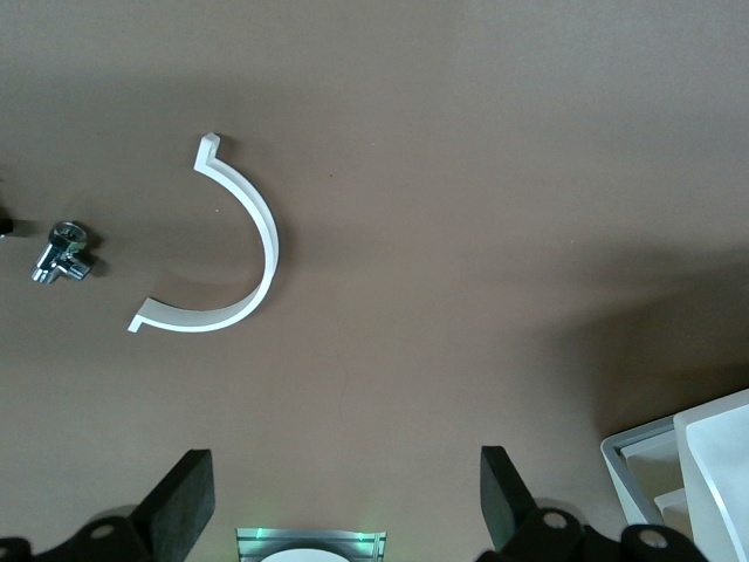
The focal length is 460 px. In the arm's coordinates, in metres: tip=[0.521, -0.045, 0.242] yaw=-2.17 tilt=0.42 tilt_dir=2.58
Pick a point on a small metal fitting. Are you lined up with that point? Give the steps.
Small metal fitting: pixel (64, 251)
Where the gripper would land: (358, 213)
Offset right in the picture ≈ -0.248 m
Offset up in the picture ≈ -0.020 m
Picture right, in the arm's axes = (cos(yaw), sin(yaw)) = (cos(-2.17), sin(-2.17)) = (-0.564, -0.826)
Picture up, in the arm's axes = (-sin(yaw), cos(yaw)) = (0.826, -0.564)
Move = offset right · picture right + offset up · picture up = -0.248 · (-0.564, -0.826) + (-0.020) · (0.826, -0.564) = (0.123, 0.216) m
Target = tip + move = (0.521, -0.045) + (0.123, 0.216) = (0.644, 0.171) m
Length of the move = √(0.123² + 0.216²) = 0.249 m
Lined up (within 0.02 m)? 0.249 ≥ 0.02, so no
